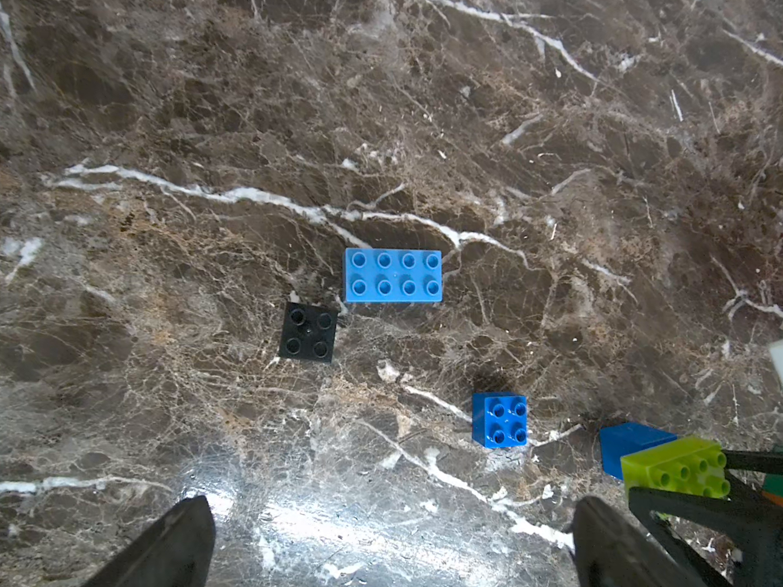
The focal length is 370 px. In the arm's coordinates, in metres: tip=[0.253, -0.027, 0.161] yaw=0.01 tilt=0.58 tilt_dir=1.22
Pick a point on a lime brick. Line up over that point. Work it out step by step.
Lime brick: at (681, 465)
Spot straight below the gripper: (334, 407)
Offset right in the picture ≈ 0.206 m
Offset up in the picture ≈ -0.030 m
Picture right, in the arm's axes = (cos(yaw), sin(yaw)) = (cos(0.01), sin(0.01)) = (1.000, 0.010)
Picture up, in the arm's axes = (-sin(yaw), cos(yaw)) = (-0.010, 1.000)
Move = offset right × picture right + offset up × picture up = 0.206 × (1.000, 0.010) + (-0.030) × (-0.010, 1.000) = (0.206, -0.028) m
New position = tip + move = (0.253, -0.027) + (0.206, -0.028) = (0.459, -0.055) m
Length of the move = √(0.206² + (-0.028)²) = 0.208 m
Already lined up (within 0.02 m)? 0.208 ≥ 0.02, so no
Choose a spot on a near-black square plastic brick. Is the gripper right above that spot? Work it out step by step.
Near-black square plastic brick: at (310, 323)
Spot straight below the gripper: (334, 407)
Offset right in the picture ≈ -0.017 m
Offset up in the picture ≈ 0.051 m
Picture right, in the arm's axes = (cos(yaw), sin(yaw)) = (cos(0.01), sin(0.01)) = (1.000, 0.010)
Picture up, in the arm's axes = (-sin(yaw), cos(yaw)) = (-0.010, 1.000)
Move = offset right × picture right + offset up × picture up = -0.017 × (1.000, 0.010) + 0.051 × (-0.010, 1.000) = (-0.018, 0.051) m
New position = tip + move = (0.253, -0.027) + (-0.018, 0.051) = (0.235, 0.024) m
Length of the move = √((-0.018)² + 0.051²) = 0.054 m
Lined up (within 0.02 m)? 0.054 ≥ 0.02, so no
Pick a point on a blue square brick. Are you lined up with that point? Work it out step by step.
Blue square brick: at (630, 438)
Spot straight below the gripper: (334, 407)
Offset right in the picture ≈ 0.210 m
Offset up in the picture ≈ -0.025 m
Picture right, in the arm's axes = (cos(yaw), sin(yaw)) = (cos(0.01), sin(0.01)) = (1.000, 0.010)
Picture up, in the arm's axes = (-sin(yaw), cos(yaw)) = (-0.010, 1.000)
Move = offset right × picture right + offset up × picture up = 0.210 × (1.000, 0.010) + (-0.025) × (-0.010, 1.000) = (0.210, -0.023) m
New position = tip + move = (0.253, -0.027) + (0.210, -0.023) = (0.463, -0.050) m
Length of the move = √(0.210² + (-0.023)²) = 0.211 m
Lined up (within 0.02 m)? 0.211 ≥ 0.02, so no
